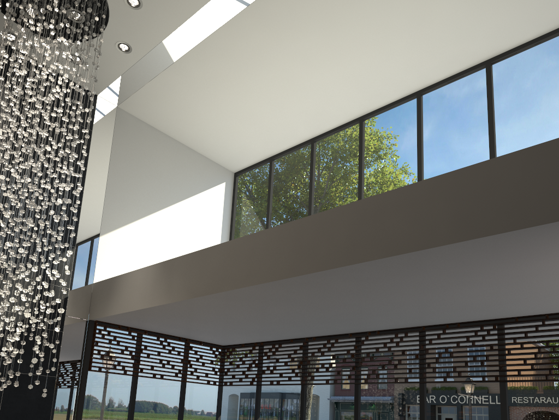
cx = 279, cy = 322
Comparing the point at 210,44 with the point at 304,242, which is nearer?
the point at 304,242

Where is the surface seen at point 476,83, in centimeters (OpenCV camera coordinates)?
(235, -286, 563)

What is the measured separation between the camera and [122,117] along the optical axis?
6.81m

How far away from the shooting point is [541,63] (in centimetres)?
516

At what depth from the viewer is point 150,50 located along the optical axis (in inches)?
224

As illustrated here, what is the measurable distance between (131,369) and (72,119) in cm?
329

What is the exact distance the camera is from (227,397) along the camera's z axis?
7502 millimetres

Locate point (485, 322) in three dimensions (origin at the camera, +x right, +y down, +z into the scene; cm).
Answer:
(219, 0, 502)

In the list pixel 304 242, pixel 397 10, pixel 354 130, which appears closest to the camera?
pixel 304 242

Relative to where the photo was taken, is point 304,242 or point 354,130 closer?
point 304,242

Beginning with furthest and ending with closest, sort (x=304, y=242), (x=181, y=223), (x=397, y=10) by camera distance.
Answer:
(x=181, y=223), (x=397, y=10), (x=304, y=242)

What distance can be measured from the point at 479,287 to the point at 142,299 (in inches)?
138

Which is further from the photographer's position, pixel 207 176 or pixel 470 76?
pixel 207 176

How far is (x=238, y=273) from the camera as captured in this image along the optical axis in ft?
14.1

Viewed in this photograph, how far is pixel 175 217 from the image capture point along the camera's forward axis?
24.1 ft

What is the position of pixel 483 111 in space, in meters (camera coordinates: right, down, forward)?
(2.38, -2.47, 5.50)

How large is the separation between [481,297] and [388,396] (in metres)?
1.90

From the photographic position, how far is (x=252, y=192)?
8.03 metres

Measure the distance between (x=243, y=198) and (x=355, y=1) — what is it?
3751 millimetres

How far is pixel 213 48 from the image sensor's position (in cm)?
560

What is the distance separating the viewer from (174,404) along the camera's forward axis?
6990mm

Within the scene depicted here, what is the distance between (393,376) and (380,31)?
3.90 metres

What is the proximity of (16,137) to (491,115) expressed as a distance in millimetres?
5608
